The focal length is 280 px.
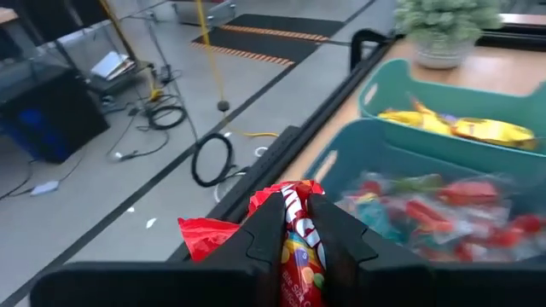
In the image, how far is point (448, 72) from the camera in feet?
1.560

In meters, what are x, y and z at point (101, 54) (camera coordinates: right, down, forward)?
(-1.678, -0.988, 2.650)

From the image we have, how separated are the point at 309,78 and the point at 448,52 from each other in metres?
1.772

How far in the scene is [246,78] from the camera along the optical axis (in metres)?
2.318

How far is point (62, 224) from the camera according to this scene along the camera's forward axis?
1.475 meters

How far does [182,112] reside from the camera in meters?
2.091

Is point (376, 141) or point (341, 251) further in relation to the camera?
point (376, 141)

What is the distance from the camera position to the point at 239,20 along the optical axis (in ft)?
11.163

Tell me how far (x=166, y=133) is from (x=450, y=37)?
1826 mm

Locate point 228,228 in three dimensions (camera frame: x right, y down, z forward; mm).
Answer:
(-17, 27, 102)

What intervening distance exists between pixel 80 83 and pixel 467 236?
2280 millimetres

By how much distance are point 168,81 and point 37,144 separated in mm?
1106

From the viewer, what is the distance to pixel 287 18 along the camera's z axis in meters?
3.200

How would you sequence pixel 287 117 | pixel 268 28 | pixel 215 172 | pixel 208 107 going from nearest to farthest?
pixel 215 172, pixel 287 117, pixel 208 107, pixel 268 28

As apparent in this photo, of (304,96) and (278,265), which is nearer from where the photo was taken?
(278,265)

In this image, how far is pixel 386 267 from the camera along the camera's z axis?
47mm

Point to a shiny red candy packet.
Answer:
(299, 248)

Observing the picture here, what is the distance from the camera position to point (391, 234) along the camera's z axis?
0.246 metres
